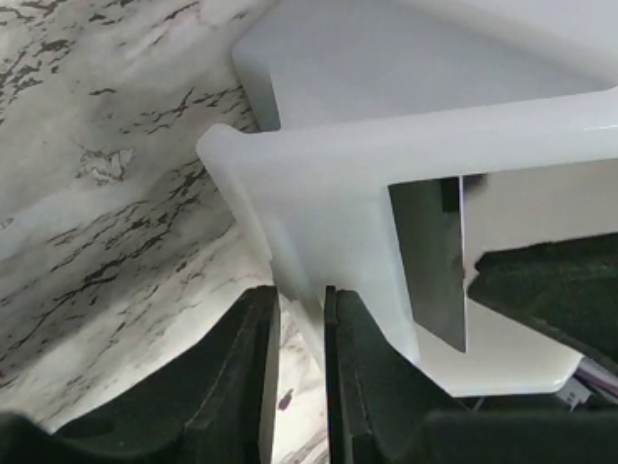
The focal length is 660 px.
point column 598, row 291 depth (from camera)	0.121 meters
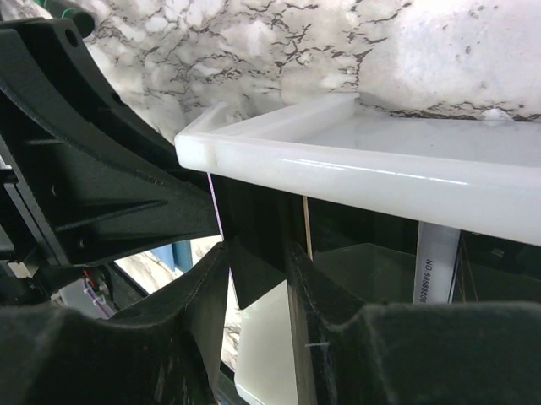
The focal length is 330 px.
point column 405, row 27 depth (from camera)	0.118 meters
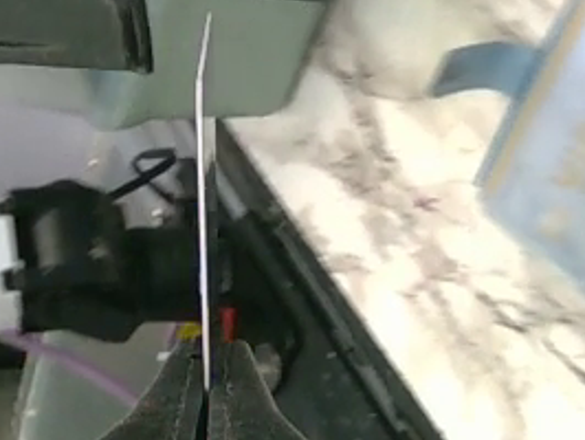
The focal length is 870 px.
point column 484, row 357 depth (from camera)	0.376 meters
